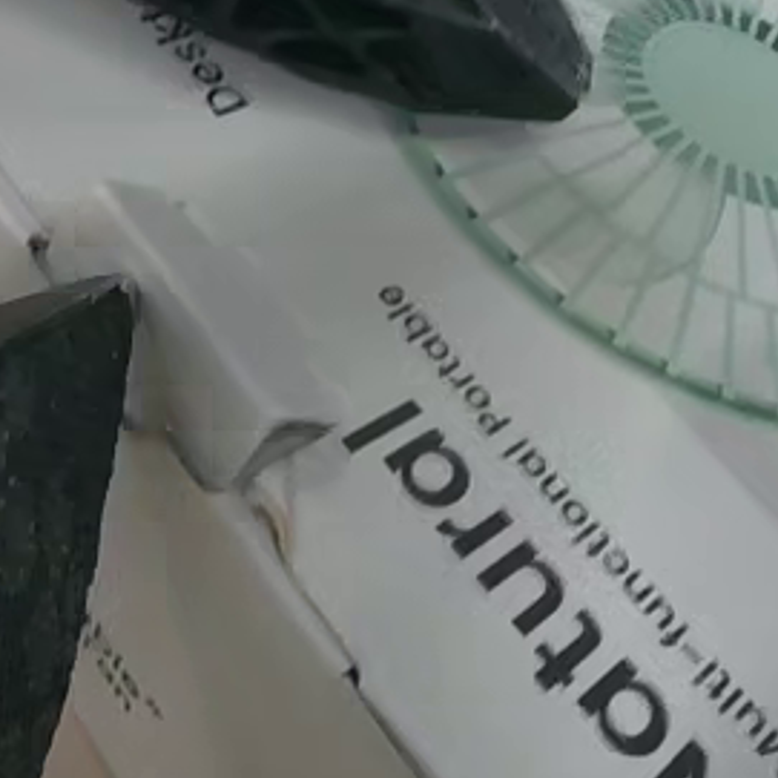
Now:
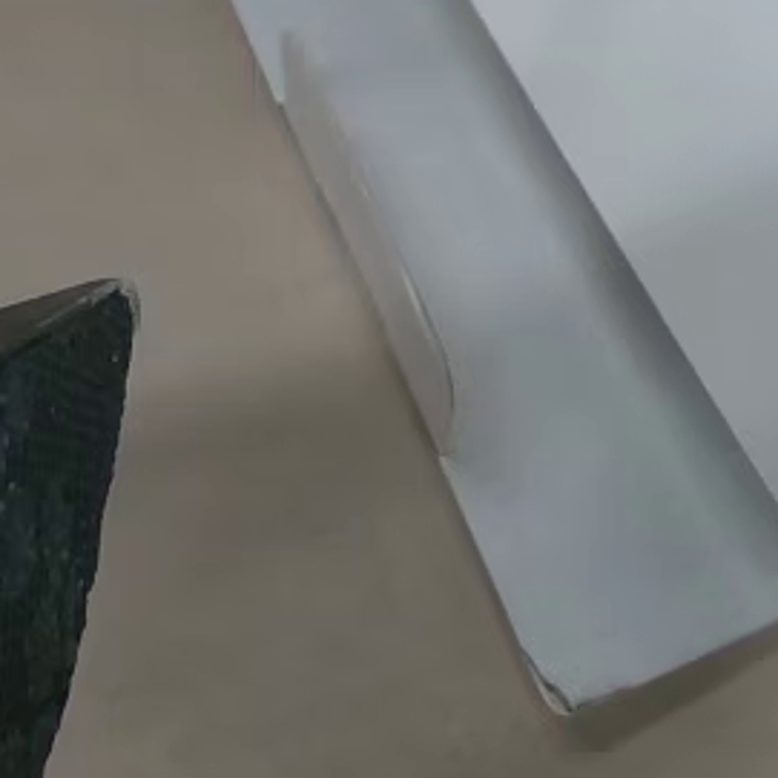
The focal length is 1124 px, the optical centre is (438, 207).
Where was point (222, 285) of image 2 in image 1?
out of view
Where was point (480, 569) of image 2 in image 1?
out of view
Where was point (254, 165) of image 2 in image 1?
out of view
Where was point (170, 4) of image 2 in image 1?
out of view
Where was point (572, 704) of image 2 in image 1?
out of view
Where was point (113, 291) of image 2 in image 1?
on the gripper
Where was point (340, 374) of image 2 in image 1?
out of view
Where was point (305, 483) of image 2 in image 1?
out of view
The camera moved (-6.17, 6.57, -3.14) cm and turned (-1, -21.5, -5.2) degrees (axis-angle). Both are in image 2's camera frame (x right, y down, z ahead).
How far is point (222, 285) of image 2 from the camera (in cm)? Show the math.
Match in image 1: out of view, so can't triangulate
Depth ≈ 17.6 cm
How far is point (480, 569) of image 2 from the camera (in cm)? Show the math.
Match in image 1: out of view, so can't triangulate
Depth ≈ 15.4 cm
